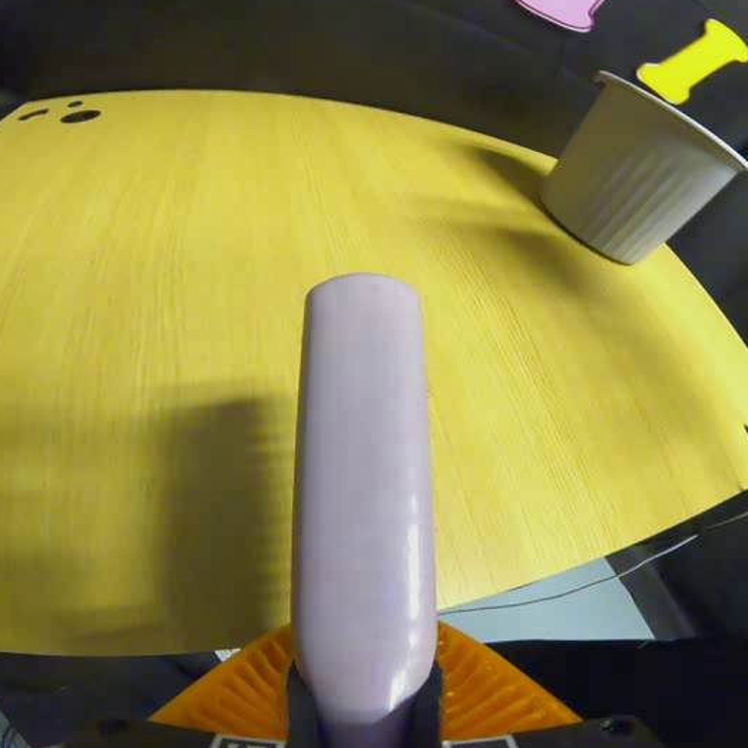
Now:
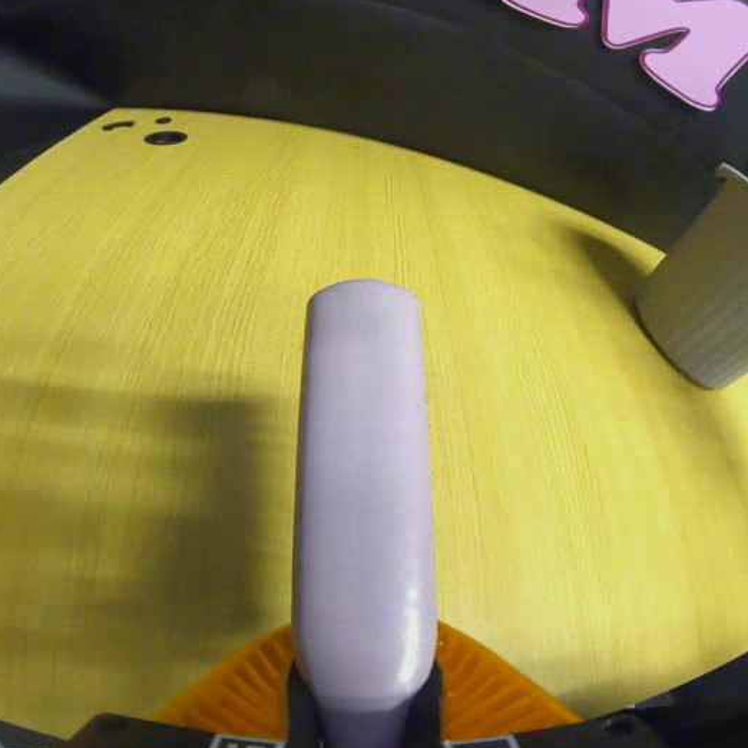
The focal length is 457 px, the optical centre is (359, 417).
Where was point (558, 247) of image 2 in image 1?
[463, 164]
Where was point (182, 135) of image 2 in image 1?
[95, 112]
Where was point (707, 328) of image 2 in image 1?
[614, 215]
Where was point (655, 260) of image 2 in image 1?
[551, 162]
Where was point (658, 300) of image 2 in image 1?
[562, 196]
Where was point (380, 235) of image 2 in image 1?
[293, 168]
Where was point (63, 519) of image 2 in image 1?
[47, 429]
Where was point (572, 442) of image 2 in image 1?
[502, 313]
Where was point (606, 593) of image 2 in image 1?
[570, 438]
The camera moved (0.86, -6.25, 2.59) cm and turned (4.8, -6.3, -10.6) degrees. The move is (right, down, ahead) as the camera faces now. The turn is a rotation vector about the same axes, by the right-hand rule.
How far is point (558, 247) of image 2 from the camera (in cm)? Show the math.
In image 1: (463, 164)
Lens distortion: too large to triangulate
Depth by eye ≈ 49.8 cm
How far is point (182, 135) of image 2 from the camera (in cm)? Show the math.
In image 1: (95, 112)
Lens distortion: too large to triangulate
Depth by eye ≈ 43.4 cm
